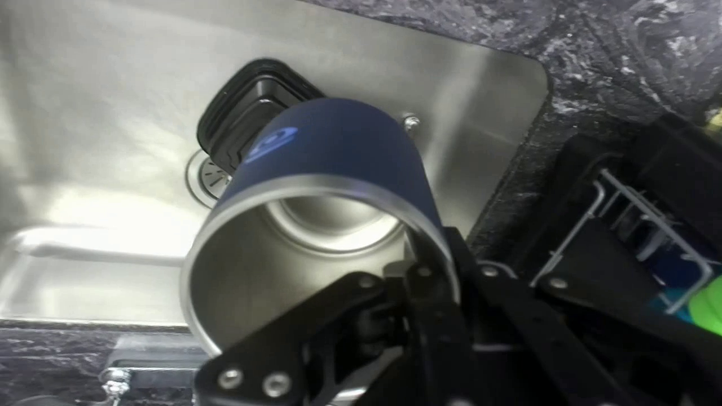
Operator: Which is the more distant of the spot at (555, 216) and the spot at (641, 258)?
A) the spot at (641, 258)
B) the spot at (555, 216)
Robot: B) the spot at (555, 216)
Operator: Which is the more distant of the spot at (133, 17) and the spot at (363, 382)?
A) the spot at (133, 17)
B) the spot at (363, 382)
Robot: A) the spot at (133, 17)
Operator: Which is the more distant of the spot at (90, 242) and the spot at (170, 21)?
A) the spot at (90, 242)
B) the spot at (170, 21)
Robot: A) the spot at (90, 242)
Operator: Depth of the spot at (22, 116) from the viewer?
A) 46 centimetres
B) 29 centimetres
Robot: A) 46 centimetres
